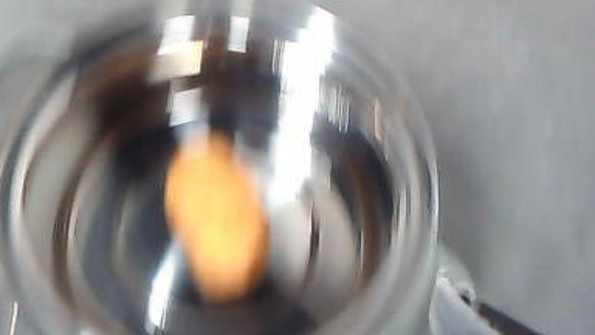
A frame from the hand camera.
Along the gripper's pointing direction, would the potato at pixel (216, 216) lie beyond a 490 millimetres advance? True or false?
false

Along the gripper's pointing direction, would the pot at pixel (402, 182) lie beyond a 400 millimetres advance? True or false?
false

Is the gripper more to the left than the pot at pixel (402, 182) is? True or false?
true

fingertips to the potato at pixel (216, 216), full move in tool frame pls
6 millimetres to the left, 116 millimetres down, 276 millimetres forward

